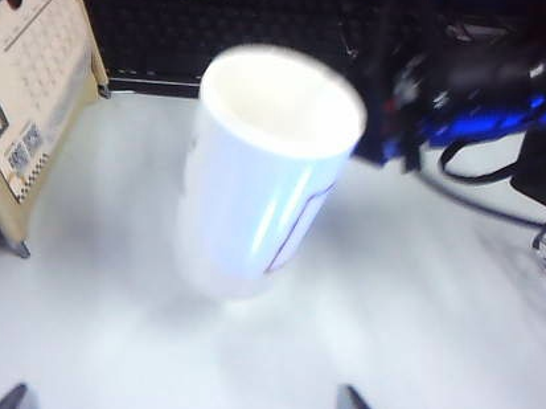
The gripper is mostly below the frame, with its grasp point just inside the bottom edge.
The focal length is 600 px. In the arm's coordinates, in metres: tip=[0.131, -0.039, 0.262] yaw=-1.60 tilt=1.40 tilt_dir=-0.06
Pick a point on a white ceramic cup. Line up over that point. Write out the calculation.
White ceramic cup: pixel (265, 172)
Spot straight below the gripper: below the picture
Error right in the picture ≈ 0.035 m
Error up in the picture ≈ 0.154 m
Picture right, in the arm's axes = (cos(yaw), sin(yaw)) = (cos(-1.60), sin(-1.60)) = (-0.029, -1.000)
Picture up, in the arm's axes = (-sin(yaw), cos(yaw)) = (1.000, -0.029)
Move = error right × picture right + error up × picture up = 0.035 × (-0.029, -1.000) + 0.154 × (1.000, -0.029) = (0.153, -0.039) m
New position = tip + move = (0.131, -0.039) + (0.153, -0.039) = (0.284, -0.078) m
Distance to move = √(0.153² + (-0.039)²) = 0.158 m
Lined up before the move (within 0.02 m)? 0.158 ≥ 0.02, so no
